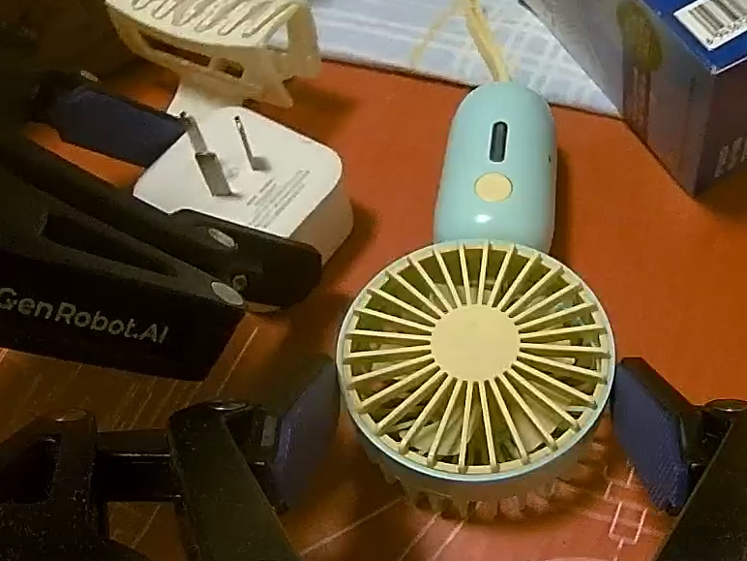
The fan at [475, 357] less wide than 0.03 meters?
nope
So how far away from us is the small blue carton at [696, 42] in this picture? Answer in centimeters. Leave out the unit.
17.6
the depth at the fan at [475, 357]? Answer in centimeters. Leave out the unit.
14.0
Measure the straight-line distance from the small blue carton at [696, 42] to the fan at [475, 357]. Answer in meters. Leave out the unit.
0.097
